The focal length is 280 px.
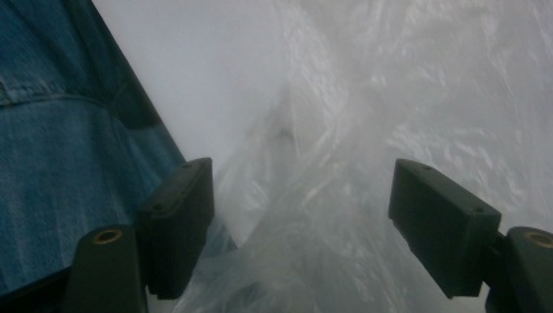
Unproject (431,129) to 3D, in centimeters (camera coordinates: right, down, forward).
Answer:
(7.0, -1.2, 12.8)

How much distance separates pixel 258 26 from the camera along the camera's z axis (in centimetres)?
15.1

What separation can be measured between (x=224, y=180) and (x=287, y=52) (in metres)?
0.072

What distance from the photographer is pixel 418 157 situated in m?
0.126

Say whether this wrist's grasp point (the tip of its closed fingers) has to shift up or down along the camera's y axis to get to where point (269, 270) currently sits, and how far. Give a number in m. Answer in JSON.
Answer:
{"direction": "down", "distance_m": 0.034}

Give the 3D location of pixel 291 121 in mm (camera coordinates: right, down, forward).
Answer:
(7, -17, 136)

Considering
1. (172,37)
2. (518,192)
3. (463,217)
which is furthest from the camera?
(172,37)

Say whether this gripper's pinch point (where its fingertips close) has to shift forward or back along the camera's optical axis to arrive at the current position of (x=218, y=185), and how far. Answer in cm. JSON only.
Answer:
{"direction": "forward", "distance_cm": 2.1}

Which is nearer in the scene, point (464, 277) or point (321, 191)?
point (464, 277)

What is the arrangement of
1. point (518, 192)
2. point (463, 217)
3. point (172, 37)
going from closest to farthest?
point (463, 217) → point (518, 192) → point (172, 37)

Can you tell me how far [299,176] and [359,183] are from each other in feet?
0.088

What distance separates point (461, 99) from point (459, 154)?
2.6 cm

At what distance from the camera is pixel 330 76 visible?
140 mm

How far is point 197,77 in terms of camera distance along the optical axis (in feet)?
0.486

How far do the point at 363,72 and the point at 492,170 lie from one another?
71 mm

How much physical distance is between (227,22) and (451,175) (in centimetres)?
13.5

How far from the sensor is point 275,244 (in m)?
0.115

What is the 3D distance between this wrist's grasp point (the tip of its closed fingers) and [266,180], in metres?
0.023

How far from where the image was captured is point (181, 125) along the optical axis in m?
0.143

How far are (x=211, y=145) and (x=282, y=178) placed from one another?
38 millimetres

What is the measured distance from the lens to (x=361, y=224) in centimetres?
12.2

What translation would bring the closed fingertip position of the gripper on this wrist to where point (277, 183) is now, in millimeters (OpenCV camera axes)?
(-8, 6, 18)

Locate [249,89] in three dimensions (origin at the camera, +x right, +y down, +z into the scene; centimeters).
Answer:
(-1.3, -3.4, 14.3)

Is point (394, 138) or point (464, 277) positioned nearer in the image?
point (464, 277)

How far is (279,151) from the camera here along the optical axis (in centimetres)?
13.4

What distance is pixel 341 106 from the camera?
13.6cm
